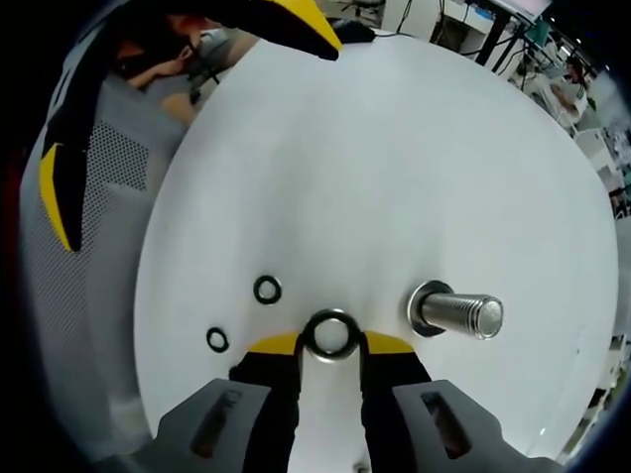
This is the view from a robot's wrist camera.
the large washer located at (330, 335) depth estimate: 12cm
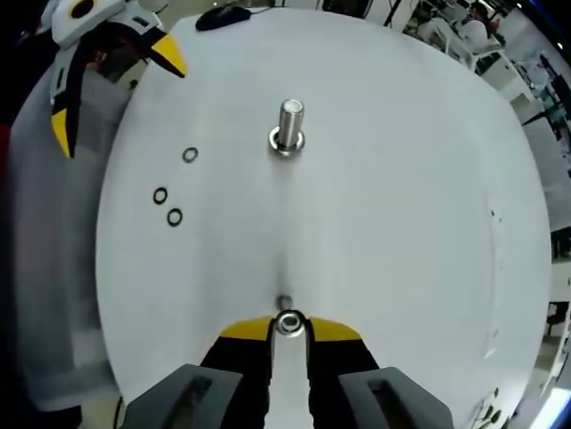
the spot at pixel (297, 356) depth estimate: 17cm
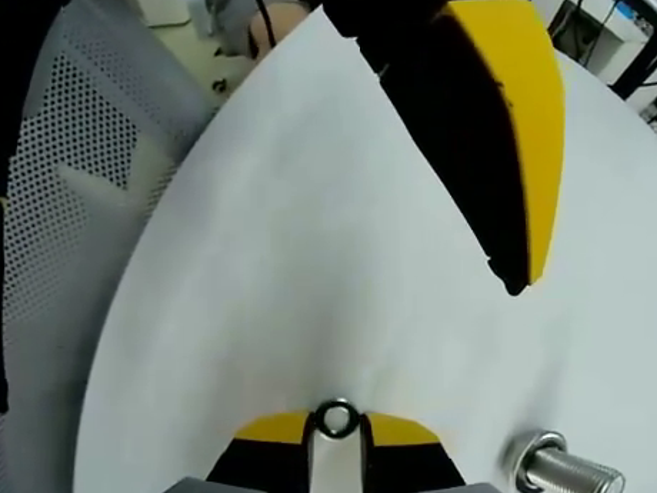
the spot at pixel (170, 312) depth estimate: 13cm
